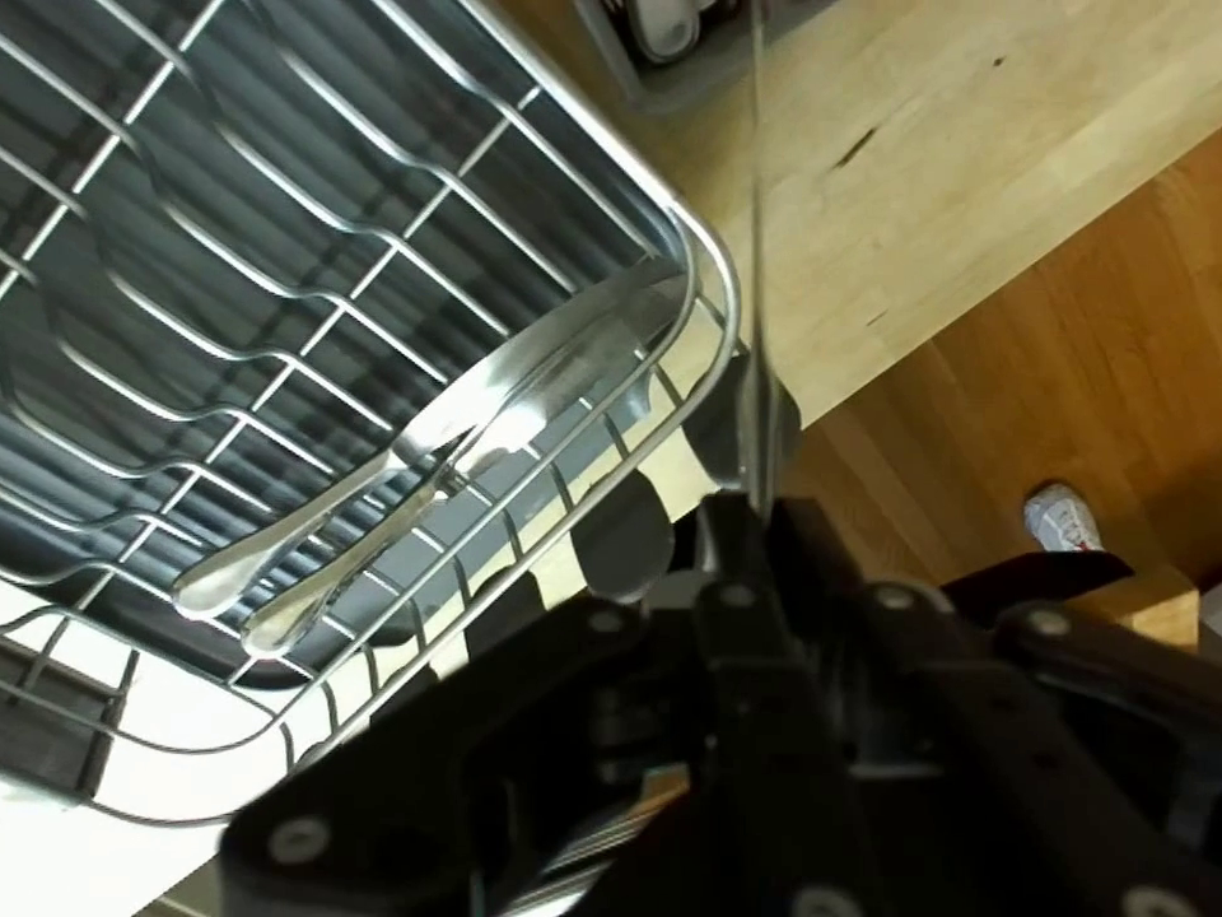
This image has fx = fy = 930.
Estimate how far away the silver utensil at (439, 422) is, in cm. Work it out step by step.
Physical size ~ 24.5 cm
Opposite edges: (178, 608), (666, 261)
Size in the image = sqrt((666 - 178)**2 + (608 - 261)**2) = 599 px
Distance from the camera = focal length * physical size / size in the image = 930 * 24.5 / 599 = 38.0 cm
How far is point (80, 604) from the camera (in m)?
0.393
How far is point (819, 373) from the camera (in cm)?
45.5
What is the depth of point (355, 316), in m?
0.352
